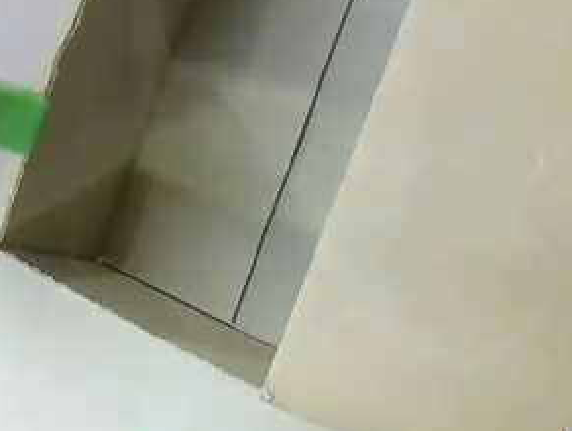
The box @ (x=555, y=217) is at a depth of 23.9 cm.
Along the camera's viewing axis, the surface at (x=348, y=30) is 42.4 cm out.
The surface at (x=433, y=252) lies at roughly 24.8 cm from the camera.
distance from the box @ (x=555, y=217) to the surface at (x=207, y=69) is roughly 29.4 cm
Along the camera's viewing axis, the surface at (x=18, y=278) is 40.0 cm out.
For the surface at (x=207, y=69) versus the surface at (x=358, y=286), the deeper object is the surface at (x=207, y=69).
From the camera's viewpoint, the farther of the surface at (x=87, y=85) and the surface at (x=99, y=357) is the surface at (x=87, y=85).
